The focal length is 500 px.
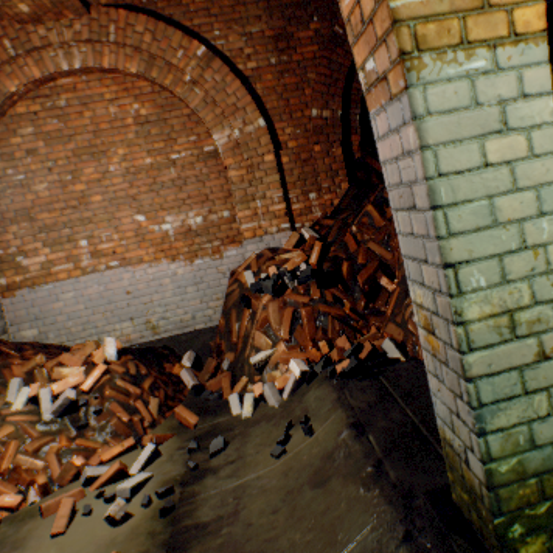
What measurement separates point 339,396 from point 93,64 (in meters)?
5.12

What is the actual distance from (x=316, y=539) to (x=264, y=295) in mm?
3144

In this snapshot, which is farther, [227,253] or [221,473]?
[227,253]

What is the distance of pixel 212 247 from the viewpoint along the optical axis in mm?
6981

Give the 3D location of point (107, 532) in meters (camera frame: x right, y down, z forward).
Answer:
(-1.16, 1.79, 3.85)

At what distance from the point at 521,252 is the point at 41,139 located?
666 cm

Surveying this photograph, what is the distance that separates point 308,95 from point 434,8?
17.5 ft

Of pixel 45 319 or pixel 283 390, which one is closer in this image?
pixel 283 390

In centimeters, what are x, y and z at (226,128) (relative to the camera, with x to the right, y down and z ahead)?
(-63, -196, 646)

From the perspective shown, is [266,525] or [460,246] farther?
[266,525]

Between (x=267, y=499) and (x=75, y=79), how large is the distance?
5757 millimetres

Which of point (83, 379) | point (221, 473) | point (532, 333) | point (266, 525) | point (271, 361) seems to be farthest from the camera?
point (83, 379)

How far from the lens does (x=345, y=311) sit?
544cm

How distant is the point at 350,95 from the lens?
649 cm

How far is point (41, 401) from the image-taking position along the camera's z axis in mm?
5357

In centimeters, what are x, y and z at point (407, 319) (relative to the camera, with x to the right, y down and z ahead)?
(125, 39, 459)

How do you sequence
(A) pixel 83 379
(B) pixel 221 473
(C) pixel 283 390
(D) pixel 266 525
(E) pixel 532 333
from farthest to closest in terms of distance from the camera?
(A) pixel 83 379
(C) pixel 283 390
(B) pixel 221 473
(D) pixel 266 525
(E) pixel 532 333

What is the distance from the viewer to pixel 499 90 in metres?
1.41

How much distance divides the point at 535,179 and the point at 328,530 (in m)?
2.11

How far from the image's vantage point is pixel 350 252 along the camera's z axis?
5.72m

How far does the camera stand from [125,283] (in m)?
6.98

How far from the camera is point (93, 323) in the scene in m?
7.03

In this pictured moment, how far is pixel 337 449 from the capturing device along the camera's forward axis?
3.28 meters
